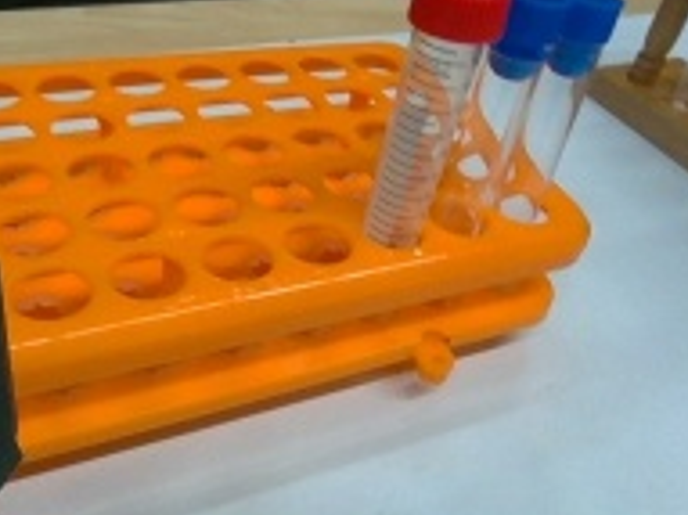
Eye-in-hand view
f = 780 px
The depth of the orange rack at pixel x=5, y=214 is 19 centimeters.
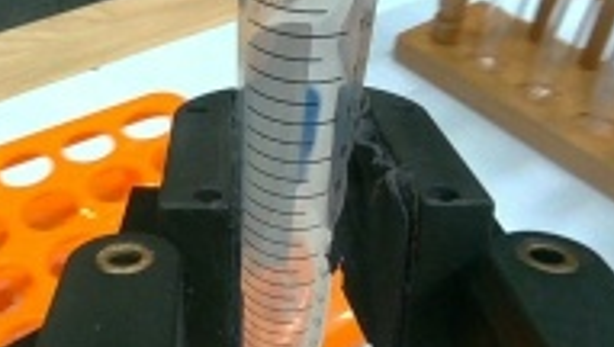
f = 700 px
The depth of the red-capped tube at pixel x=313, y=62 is 7 centimeters.
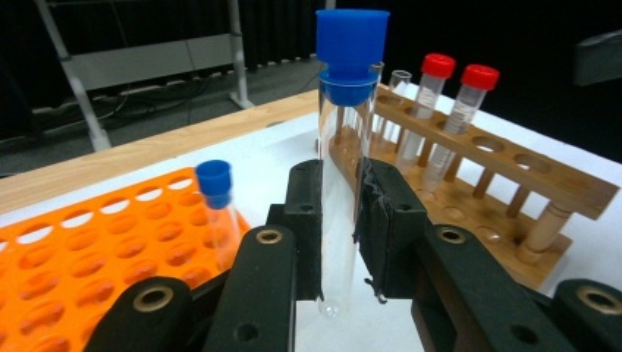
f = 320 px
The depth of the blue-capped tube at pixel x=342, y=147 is 7 centimeters.
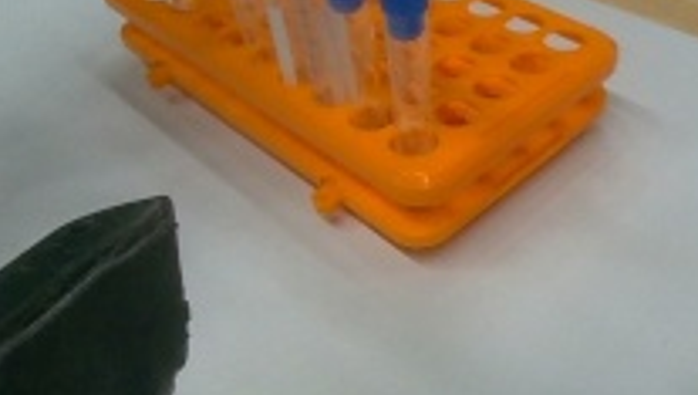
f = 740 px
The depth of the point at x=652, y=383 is 23 centimeters.
